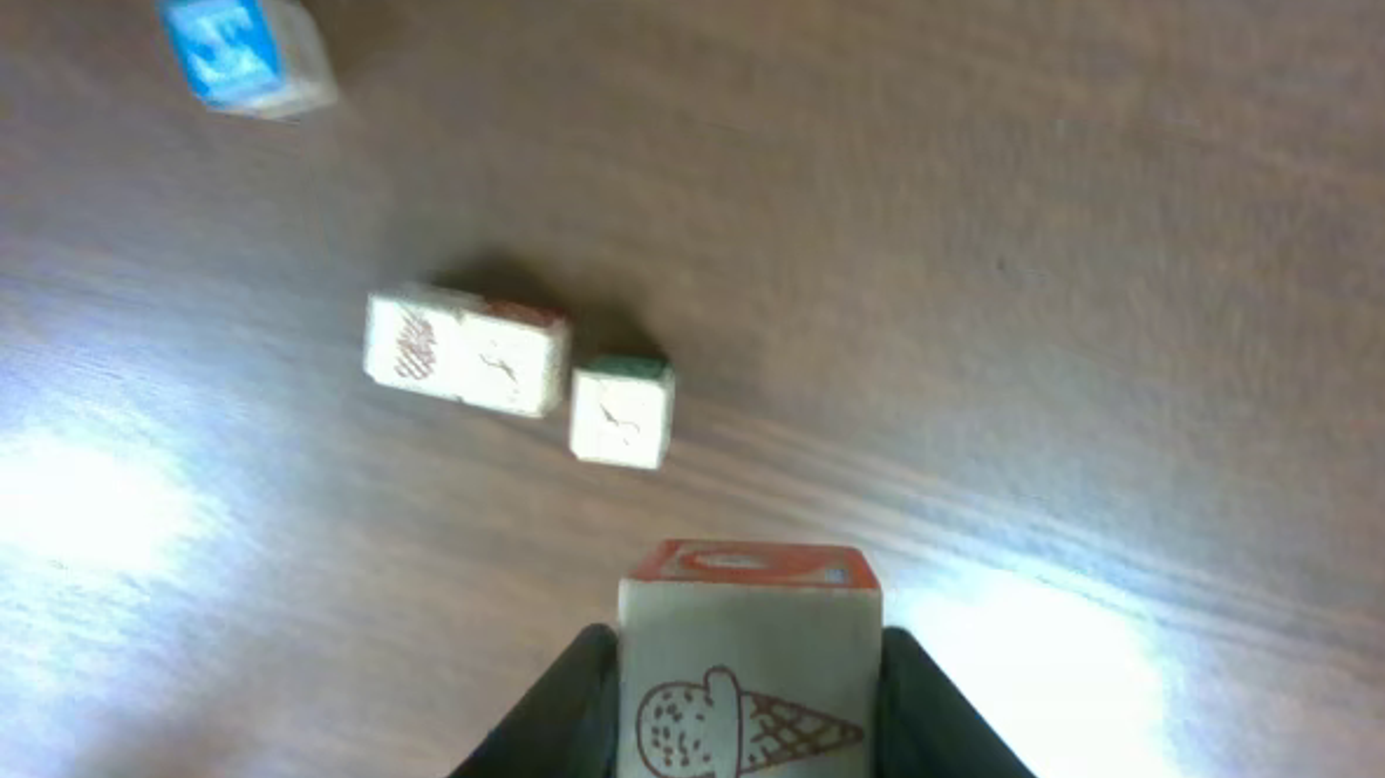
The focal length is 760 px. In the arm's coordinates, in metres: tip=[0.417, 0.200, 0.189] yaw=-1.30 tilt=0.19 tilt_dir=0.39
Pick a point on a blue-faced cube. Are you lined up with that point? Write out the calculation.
Blue-faced cube: pixel (242, 29)
Spot straight below the gripper: (741, 667)
Offset right in the picture ≈ -0.161 m
Offset up in the picture ≈ 0.109 m
Picture right, in the arm's axes = (cos(yaw), sin(yaw)) = (cos(-1.30), sin(-1.30)) = (0.267, -0.964)
Picture up, in the arm's axes = (-sin(yaw), cos(yaw)) = (0.964, 0.267)
Move = offset right * picture right + offset up * picture up = -0.161 * (0.267, -0.964) + 0.109 * (0.964, 0.267) = (0.062, 0.184) m
Goal = tip + move = (0.417, 0.200) + (0.062, 0.184) = (0.479, 0.384) m
Length of the move = sqrt(0.062^2 + 0.184^2) = 0.194 m
Lined up (within 0.02 m)? 0.194 >= 0.02, so no
